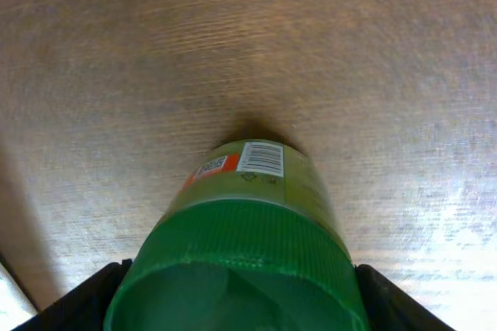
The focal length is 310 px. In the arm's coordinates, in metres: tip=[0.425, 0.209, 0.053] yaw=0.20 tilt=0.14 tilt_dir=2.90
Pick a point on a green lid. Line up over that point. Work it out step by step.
Green lid: pixel (249, 298)
Where the gripper would land: (232, 283)
Gap right in the image ~ 0.007 m
Gap up in the image ~ 0.008 m (measured in the arm's xy plane; from this camera angle, the point appears below the landing spot)
Image right, in the arm's axes = (cos(yaw), sin(yaw)) = (cos(0.20), sin(0.20)) = (0.980, 0.199)
Image up, in the arm's axes = (-sin(yaw), cos(yaw)) = (-0.199, 0.980)
Move = gap right * image right + gap up * image up = 0.007 * (0.980, 0.199) + 0.008 * (-0.199, 0.980) = (0.005, 0.009) m
New position = tip + move = (0.425, 0.209) + (0.005, 0.009) = (0.430, 0.218) m
Distance to move = sqrt(0.005**2 + 0.009**2) = 0.010 m
Lined up before moving (within 0.02 m)? 0.010 < 0.02, so yes
